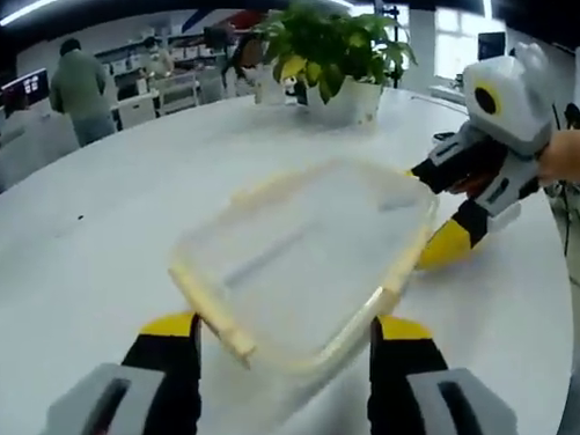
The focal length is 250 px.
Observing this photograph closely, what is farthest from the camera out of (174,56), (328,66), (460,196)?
(174,56)

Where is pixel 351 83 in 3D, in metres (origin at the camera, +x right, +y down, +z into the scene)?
(0.137, -0.293, 0.469)

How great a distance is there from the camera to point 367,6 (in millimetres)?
4024

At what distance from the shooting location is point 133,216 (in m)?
0.27

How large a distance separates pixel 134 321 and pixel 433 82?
18.485ft

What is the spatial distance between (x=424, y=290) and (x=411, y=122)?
61.8cm

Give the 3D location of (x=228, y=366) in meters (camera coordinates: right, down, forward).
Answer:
(-0.040, 0.099, 0.136)

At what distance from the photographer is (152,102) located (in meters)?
2.17

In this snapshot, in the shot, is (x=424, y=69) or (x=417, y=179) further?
(x=424, y=69)

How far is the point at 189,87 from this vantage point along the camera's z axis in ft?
7.96

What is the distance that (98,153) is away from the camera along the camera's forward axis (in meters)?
0.52

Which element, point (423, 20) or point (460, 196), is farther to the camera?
point (423, 20)

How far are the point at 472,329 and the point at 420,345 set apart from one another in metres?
0.12

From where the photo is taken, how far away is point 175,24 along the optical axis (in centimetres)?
378.0

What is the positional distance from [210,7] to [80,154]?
6153 mm

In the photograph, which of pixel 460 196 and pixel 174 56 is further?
pixel 174 56

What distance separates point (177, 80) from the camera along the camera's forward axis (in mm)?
2393

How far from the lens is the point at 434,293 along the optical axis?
0.17 metres

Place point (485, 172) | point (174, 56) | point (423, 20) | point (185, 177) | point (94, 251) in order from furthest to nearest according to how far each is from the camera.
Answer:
point (174, 56) > point (423, 20) > point (185, 177) > point (94, 251) > point (485, 172)

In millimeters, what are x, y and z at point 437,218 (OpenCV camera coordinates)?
(176, 3, 256)

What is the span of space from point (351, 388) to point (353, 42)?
55.1cm

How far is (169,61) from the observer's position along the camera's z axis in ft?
10.39

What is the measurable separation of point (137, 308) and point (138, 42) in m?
5.60
